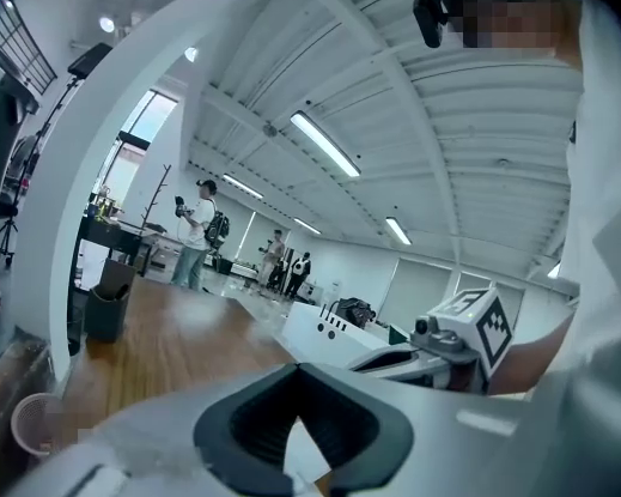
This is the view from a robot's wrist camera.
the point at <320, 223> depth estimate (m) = 4.86
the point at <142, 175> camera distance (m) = 3.48
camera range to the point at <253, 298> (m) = 3.72
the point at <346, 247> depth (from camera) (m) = 4.78
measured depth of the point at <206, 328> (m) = 0.50
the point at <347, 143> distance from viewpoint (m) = 2.29
